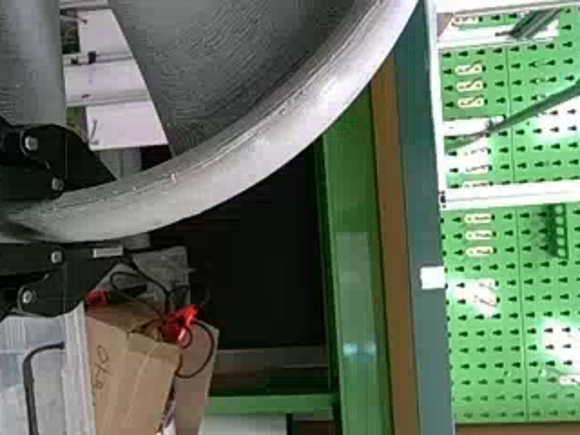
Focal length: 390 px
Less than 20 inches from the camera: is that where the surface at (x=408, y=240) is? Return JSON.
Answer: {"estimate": true}
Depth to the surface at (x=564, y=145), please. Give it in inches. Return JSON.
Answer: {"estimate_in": 46.6}
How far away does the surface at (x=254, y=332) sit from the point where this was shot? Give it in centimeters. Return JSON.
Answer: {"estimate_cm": 129.9}
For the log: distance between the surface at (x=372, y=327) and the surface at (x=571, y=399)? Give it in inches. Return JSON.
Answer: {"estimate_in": 44.3}
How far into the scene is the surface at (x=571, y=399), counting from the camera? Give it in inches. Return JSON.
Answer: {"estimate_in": 46.7}
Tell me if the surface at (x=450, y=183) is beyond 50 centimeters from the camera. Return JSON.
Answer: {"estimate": true}
